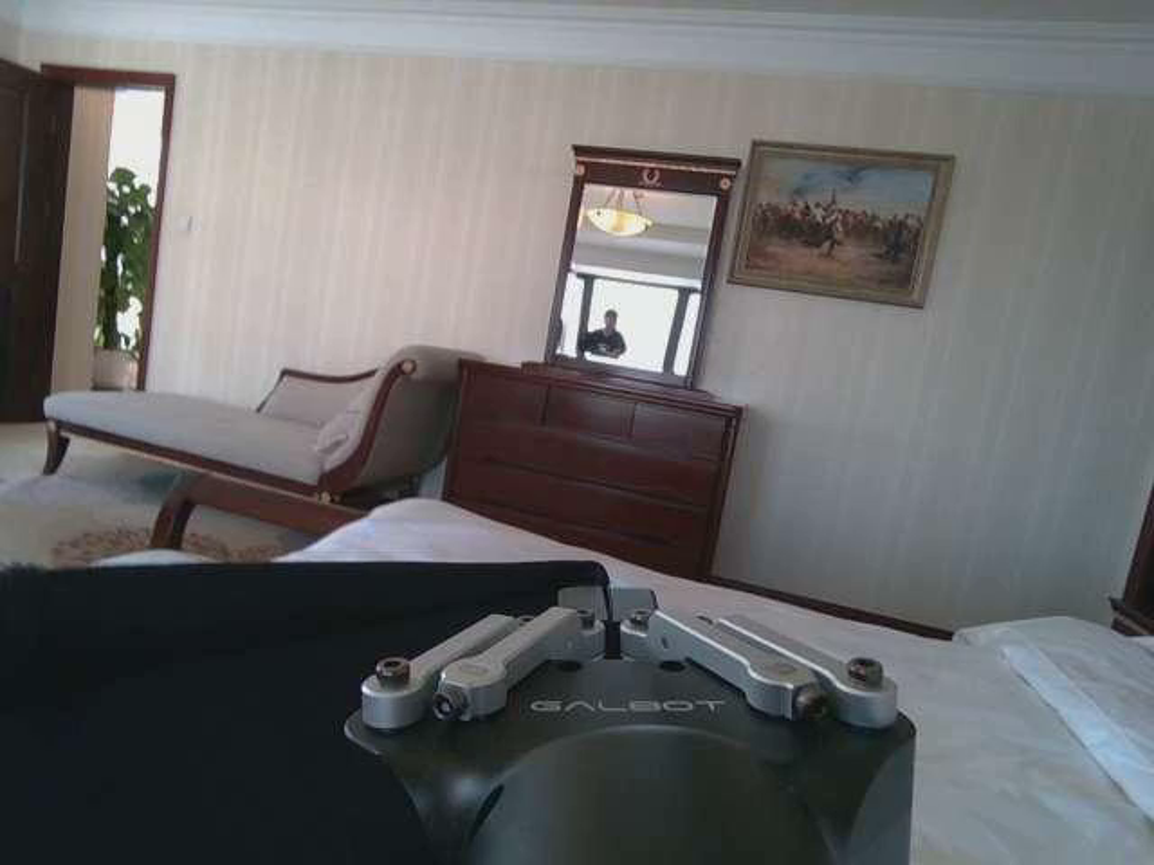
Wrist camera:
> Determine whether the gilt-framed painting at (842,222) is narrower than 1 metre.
yes
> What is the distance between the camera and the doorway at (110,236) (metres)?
4.57
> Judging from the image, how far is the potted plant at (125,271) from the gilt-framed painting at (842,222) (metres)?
4.34
